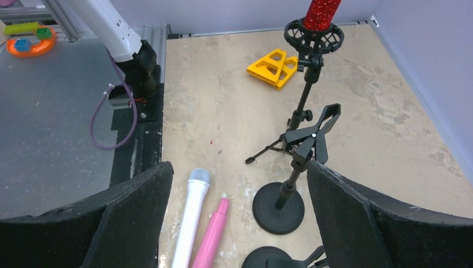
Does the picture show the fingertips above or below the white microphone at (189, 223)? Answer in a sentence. The fingertips appear above the white microphone at (189, 223) in the picture.
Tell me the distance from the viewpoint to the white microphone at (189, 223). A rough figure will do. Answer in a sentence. The white microphone at (189, 223) is at a depth of 19 inches.
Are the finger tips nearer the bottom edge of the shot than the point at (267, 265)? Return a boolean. False.
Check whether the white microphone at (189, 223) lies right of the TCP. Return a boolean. False
